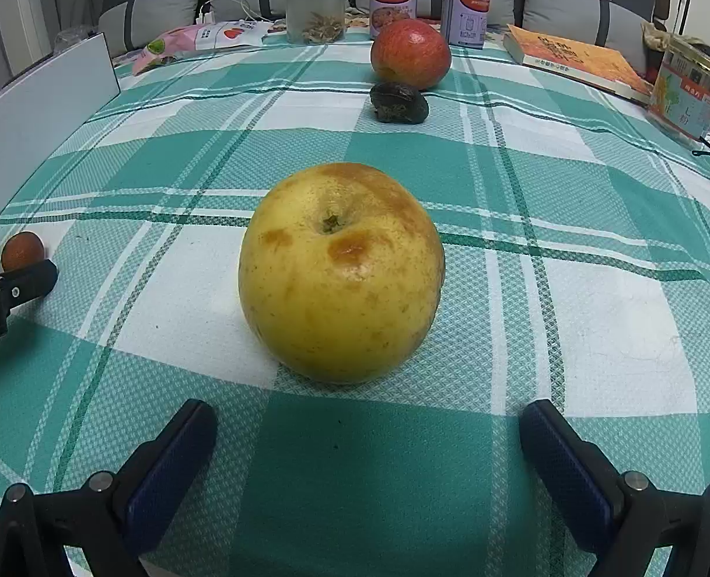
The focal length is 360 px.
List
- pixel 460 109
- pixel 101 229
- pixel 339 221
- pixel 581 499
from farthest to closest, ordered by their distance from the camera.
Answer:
pixel 460 109, pixel 101 229, pixel 339 221, pixel 581 499

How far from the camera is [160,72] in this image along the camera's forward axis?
39.6 cm

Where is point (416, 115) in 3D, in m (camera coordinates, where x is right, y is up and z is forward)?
(0.040, 0.116, 0.219)

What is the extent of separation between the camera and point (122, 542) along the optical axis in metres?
0.04

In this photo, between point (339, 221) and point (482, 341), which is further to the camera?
point (482, 341)

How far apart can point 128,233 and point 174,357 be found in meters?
0.09

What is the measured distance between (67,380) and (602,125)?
426 mm

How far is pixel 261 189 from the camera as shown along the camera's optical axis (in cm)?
18.4

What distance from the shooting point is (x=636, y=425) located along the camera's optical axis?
0.316ft

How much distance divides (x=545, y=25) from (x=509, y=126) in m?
1.14

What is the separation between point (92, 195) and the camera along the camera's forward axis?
19.7cm

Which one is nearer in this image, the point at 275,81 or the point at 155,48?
the point at 275,81

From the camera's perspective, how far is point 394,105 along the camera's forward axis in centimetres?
21.3

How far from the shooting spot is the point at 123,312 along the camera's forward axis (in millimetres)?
135

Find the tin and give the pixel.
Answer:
(688, 88)

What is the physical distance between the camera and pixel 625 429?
0.316ft

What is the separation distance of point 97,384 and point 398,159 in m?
0.19

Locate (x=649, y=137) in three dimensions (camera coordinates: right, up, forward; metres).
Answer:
(0.301, 0.160, 0.252)
